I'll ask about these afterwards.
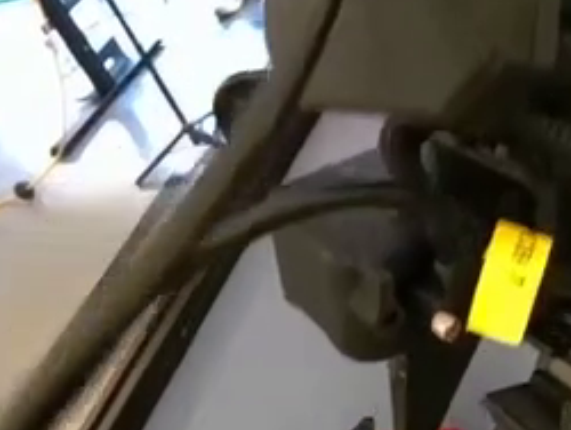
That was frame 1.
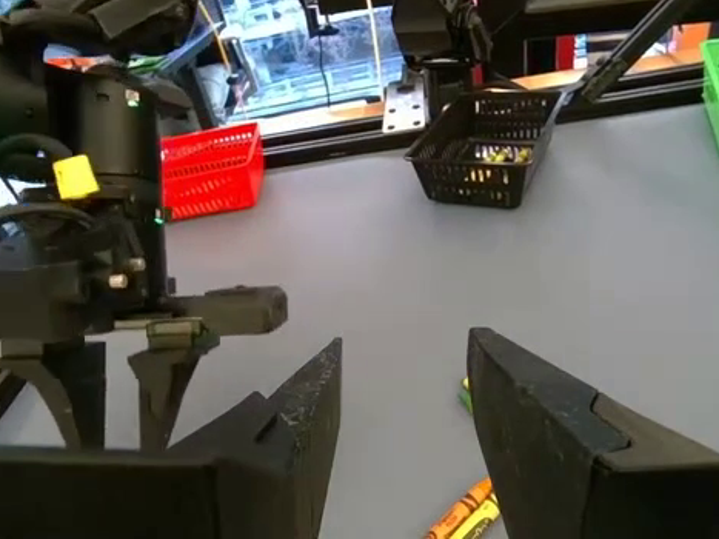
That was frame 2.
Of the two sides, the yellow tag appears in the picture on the left.
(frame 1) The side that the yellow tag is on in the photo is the right.
